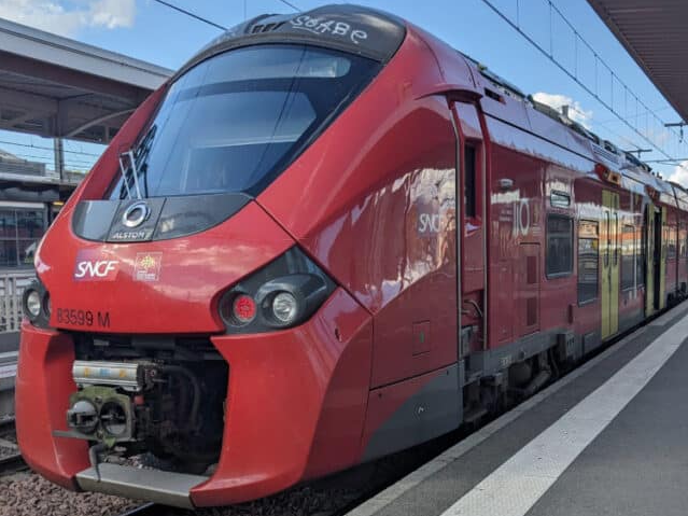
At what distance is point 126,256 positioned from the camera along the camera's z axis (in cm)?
399

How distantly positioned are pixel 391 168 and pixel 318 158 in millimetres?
470

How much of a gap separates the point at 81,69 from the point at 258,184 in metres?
10.4

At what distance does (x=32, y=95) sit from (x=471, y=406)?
503 inches

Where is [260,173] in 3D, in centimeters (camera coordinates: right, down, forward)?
(-45, -45, 413)

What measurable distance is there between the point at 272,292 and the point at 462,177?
6.07 feet

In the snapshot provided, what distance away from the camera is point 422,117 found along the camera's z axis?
15.0 feet

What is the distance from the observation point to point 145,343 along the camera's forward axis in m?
4.03

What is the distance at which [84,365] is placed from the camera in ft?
13.4

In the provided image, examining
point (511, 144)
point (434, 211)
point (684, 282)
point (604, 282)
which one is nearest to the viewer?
point (434, 211)

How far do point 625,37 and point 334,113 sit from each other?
23.3 ft

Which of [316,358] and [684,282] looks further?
[684,282]

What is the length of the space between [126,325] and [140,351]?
0.25 metres

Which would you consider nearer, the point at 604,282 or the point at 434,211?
the point at 434,211

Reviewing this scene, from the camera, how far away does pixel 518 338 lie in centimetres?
605

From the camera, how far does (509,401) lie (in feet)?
22.7

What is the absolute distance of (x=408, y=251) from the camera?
4.39 m

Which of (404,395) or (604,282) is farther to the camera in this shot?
(604,282)

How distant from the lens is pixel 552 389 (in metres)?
6.95

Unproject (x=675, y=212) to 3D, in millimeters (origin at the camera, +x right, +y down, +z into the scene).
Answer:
(6792, -925, 15714)

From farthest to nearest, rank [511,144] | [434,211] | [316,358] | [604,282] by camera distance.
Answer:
[604,282]
[511,144]
[434,211]
[316,358]

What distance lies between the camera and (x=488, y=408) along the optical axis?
19.7ft

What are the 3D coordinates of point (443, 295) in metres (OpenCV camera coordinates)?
(0.61, 0.23, 4.71)
